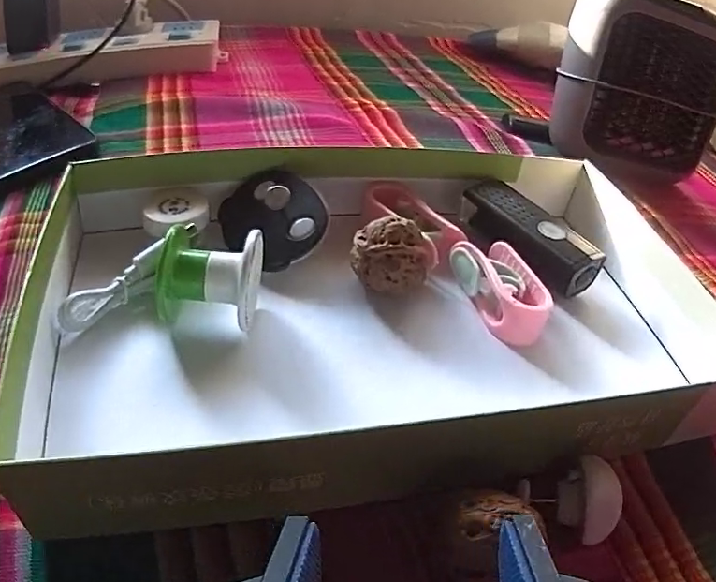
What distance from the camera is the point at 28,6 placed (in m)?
0.35

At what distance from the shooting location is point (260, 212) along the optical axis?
0.737ft

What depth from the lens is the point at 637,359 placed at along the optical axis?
0.21m

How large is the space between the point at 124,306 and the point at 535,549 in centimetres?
16.4

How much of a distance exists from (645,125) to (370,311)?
0.24m

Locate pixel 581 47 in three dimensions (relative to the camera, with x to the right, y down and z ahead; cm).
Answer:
(13.1, -15.4, 31.3)

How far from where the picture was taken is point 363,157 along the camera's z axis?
0.802ft

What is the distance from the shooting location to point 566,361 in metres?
0.21

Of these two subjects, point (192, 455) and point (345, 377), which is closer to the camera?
point (192, 455)

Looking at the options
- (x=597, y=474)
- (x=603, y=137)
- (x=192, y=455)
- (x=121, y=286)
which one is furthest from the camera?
(x=603, y=137)

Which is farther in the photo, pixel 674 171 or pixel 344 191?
pixel 674 171

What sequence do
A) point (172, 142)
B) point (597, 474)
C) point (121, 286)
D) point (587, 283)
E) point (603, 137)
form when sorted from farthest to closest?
point (603, 137) → point (172, 142) → point (587, 283) → point (121, 286) → point (597, 474)

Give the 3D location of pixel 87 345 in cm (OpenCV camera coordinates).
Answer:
(-9.4, 1.6, 18.3)

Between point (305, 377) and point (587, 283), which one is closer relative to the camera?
point (305, 377)

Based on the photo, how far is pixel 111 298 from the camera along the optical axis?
7.64 inches

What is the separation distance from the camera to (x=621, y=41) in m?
0.30

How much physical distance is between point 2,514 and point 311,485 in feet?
0.30

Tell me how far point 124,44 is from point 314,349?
0.32 m

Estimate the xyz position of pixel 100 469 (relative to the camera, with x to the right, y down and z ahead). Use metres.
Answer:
(-0.057, 0.037, 0.113)

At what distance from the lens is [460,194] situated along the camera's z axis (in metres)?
0.27

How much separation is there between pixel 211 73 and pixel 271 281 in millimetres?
258

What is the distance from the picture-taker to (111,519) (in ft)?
0.41

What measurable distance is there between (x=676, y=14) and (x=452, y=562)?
0.33 m
